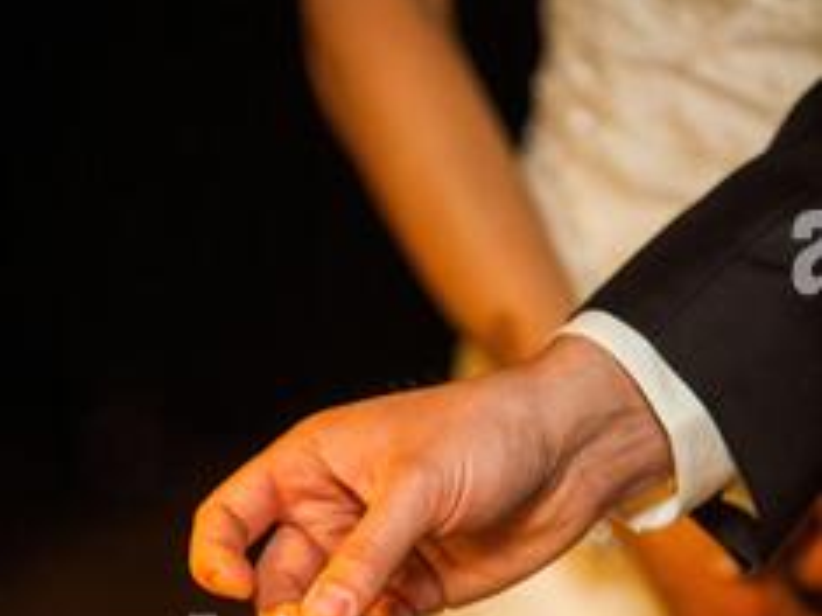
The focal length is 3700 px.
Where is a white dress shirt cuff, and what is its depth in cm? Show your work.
Position in the image: (673, 414)
Endpoints: (610, 313), (704, 498)
Apparent size = sqrt((704 - 610)^2 + (498 - 313)^2) = 208 px
Actual size ≈ 7.8 cm
Depth = focal length * actual size / apparent size = 3700 * 7.8 / 208 = 138.8 cm
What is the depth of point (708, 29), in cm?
174.0
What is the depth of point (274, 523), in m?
1.35
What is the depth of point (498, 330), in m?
1.75
